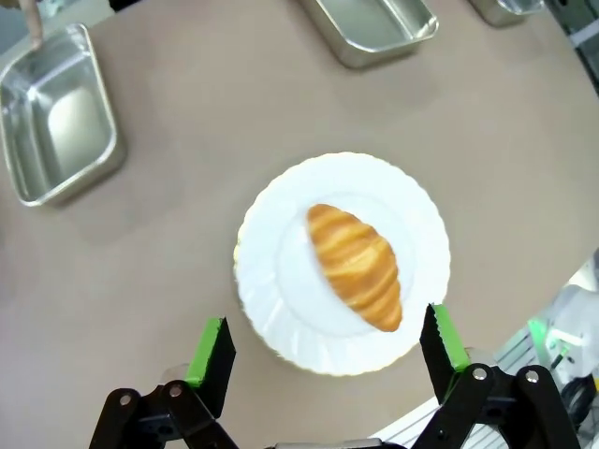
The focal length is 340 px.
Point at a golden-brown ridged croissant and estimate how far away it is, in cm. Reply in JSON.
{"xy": [357, 259], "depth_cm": 29.9}
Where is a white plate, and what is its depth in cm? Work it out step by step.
Position in the image: (292, 306)
Edge pixels: (283, 357), (397, 168)
Size in pixels = √((397 - 283)² + (357 - 168)²) = 221 px
Actual size ≈ 22.3 cm
Depth = focal length · actual size / size in pixels = 340 · 22.3 / 221 = 34.3 cm
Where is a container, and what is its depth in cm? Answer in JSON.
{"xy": [365, 32], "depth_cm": 35.7}
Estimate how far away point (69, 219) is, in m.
0.306
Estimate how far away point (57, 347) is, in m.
0.296
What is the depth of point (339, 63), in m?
0.353
